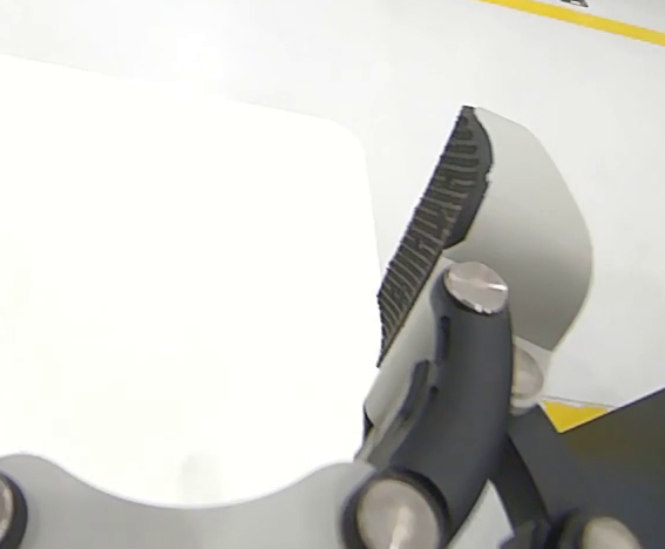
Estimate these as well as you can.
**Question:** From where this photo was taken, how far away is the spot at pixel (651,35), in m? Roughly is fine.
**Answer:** Approximately 2.17 m.

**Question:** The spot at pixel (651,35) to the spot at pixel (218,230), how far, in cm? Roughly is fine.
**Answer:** Around 235 cm.

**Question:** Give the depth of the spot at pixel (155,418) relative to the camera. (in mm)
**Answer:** Close to 296 mm.

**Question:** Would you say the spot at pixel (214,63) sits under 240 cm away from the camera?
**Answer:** yes

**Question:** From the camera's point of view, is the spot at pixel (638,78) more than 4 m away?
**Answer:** no

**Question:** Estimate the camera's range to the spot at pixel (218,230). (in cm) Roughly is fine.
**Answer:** Close to 36 cm.

